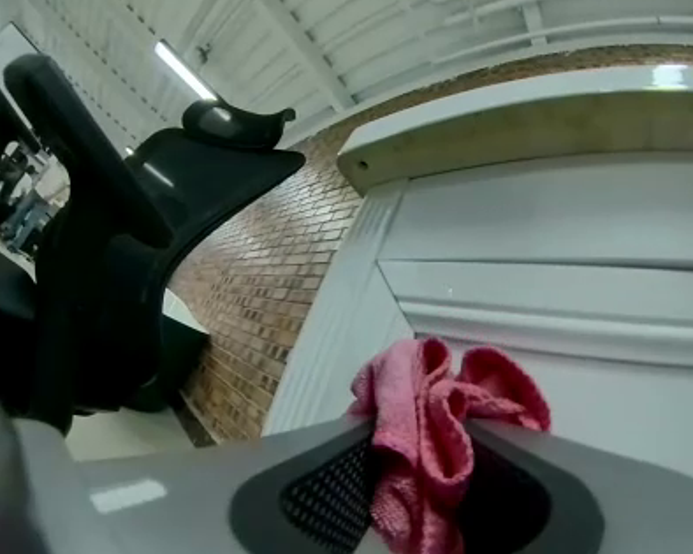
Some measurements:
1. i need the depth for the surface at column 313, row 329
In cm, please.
20.3
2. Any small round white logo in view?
No
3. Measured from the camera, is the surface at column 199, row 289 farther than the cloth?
Yes
